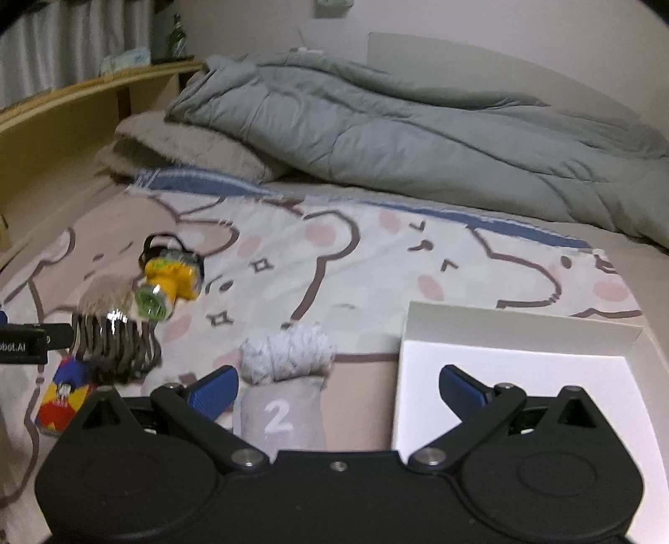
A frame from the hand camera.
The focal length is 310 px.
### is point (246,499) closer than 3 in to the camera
yes

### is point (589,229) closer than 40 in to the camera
yes

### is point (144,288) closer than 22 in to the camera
yes

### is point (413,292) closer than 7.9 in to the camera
no

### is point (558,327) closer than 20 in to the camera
yes

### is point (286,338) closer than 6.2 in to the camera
no

